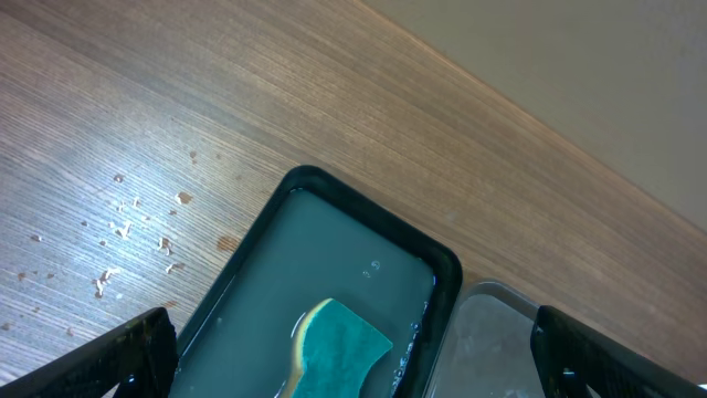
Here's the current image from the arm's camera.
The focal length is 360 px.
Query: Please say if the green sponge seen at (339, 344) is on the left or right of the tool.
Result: Confirmed: left.
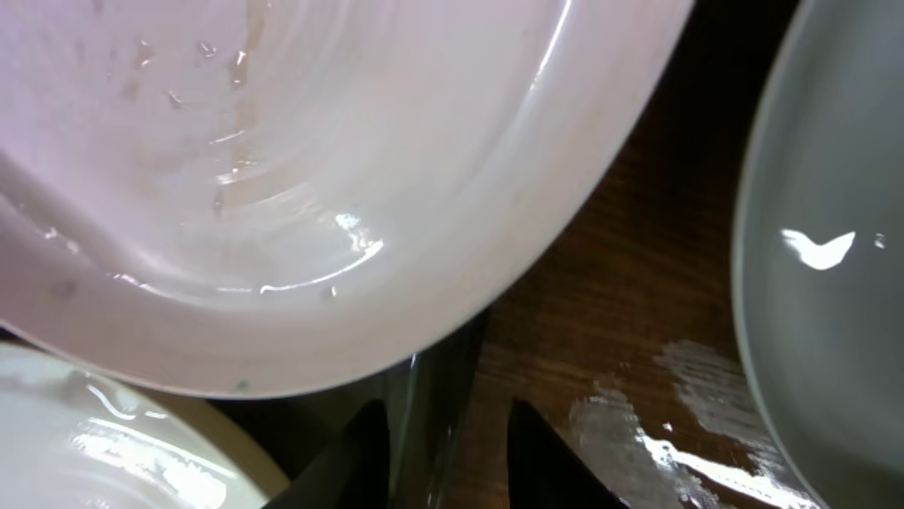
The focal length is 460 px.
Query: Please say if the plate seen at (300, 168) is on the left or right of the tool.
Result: Confirmed: left.
